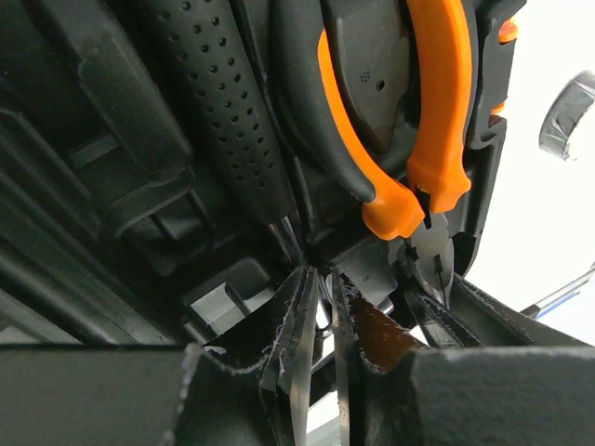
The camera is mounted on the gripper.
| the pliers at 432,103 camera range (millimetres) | 120 |
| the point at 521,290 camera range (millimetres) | 436 |
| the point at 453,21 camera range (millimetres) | 103 |
